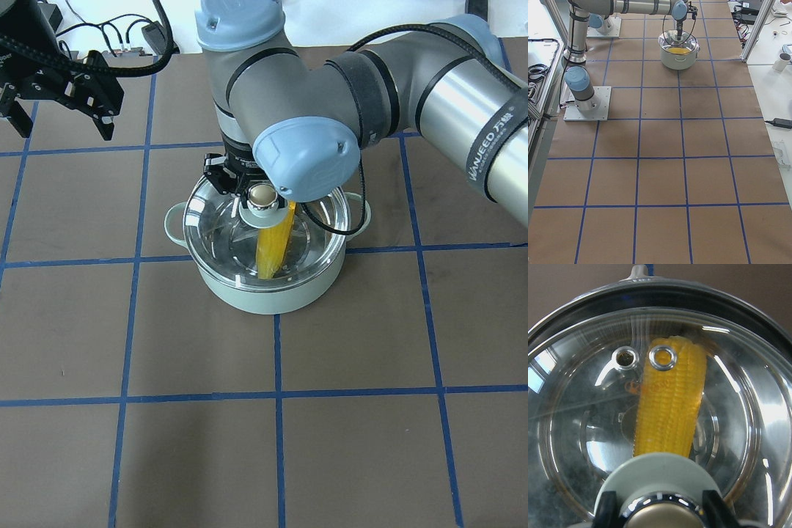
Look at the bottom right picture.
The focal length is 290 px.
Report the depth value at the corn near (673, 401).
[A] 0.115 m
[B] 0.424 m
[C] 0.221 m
[C]
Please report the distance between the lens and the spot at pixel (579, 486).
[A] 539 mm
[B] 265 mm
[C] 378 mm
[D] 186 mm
[B]
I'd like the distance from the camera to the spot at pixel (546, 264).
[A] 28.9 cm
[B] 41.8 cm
[A]
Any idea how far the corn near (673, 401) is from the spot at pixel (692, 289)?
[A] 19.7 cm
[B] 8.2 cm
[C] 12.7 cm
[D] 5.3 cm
[B]
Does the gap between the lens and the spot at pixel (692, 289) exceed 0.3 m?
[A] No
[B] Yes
[A]
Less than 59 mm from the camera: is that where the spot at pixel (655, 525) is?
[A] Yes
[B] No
[B]
